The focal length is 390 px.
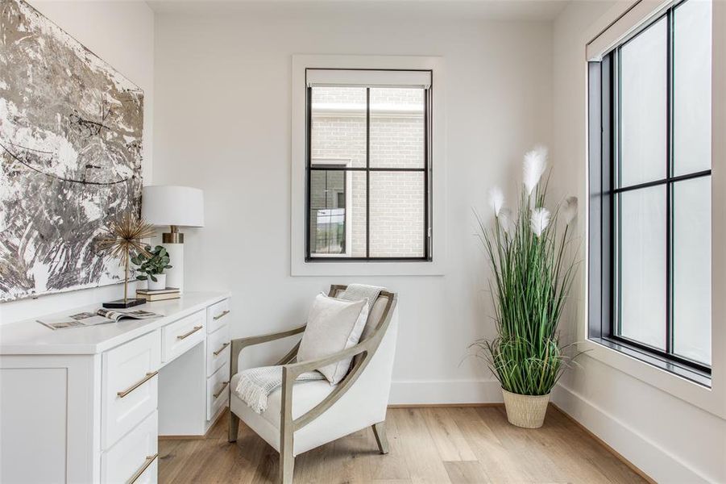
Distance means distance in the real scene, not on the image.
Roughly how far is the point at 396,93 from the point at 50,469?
8.65 feet

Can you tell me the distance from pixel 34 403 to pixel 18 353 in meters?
0.17

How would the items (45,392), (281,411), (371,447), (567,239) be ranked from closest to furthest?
(45,392) < (281,411) < (371,447) < (567,239)

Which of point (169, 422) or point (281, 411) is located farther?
point (169, 422)

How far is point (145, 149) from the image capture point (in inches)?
99.6

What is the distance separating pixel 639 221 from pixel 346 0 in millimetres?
2171

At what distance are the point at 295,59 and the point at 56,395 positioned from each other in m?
2.29

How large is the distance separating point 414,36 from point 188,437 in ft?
9.54

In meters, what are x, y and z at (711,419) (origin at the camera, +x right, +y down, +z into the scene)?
(1.38, 0.70, 1.54)

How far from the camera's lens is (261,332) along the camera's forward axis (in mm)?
2646

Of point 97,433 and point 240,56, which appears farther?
point 240,56

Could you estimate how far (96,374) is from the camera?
124cm

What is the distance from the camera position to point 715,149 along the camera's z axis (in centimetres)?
153

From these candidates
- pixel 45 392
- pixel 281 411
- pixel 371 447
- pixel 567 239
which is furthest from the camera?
pixel 567 239

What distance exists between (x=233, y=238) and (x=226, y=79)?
1.08 metres

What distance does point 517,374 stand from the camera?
236cm

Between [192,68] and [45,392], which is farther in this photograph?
[192,68]

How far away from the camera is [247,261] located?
265cm

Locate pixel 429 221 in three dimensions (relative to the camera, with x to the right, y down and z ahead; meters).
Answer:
(0.47, -0.14, 2.72)

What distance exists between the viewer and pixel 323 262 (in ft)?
8.75

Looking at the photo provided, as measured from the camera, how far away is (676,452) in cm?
170

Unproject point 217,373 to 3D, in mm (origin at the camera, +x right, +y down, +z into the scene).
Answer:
(-883, 793, 2355)

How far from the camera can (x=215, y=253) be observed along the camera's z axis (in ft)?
8.66
